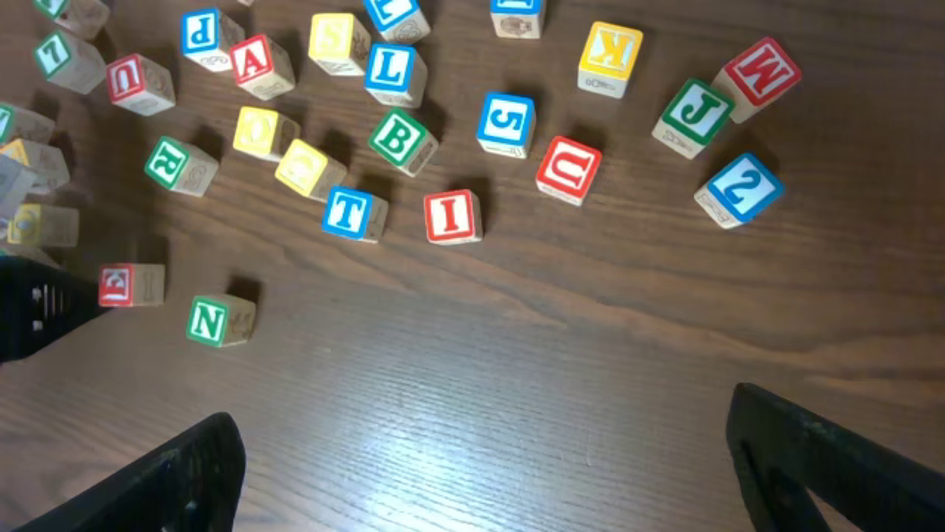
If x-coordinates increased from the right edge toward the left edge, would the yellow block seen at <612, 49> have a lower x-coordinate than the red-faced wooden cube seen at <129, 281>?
yes

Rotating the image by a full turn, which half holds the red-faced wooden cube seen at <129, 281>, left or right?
left

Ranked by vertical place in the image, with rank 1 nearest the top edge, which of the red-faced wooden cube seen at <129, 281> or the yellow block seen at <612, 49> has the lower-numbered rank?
the yellow block

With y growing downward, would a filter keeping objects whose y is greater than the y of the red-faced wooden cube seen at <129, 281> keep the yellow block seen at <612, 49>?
no

